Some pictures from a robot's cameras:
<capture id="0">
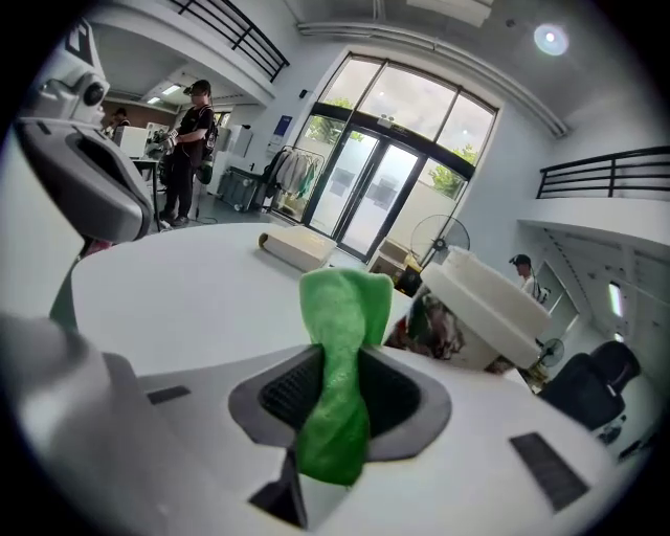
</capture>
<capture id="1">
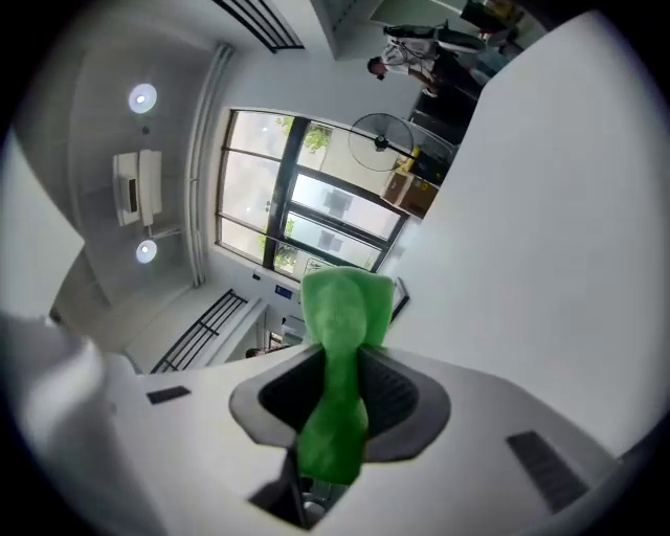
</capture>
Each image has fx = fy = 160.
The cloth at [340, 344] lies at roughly 0.10 meters from the camera.
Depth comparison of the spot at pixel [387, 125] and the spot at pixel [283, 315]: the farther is the spot at pixel [283, 315].
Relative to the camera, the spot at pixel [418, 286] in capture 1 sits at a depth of 0.37 meters.
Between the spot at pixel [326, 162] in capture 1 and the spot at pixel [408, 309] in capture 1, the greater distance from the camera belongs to the spot at pixel [326, 162] in capture 1.
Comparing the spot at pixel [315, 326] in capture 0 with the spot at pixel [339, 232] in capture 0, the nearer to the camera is the spot at pixel [315, 326] in capture 0.
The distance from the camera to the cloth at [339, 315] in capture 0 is 0.10 meters.
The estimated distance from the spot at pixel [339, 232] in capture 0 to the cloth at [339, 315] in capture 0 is 3.20 meters.
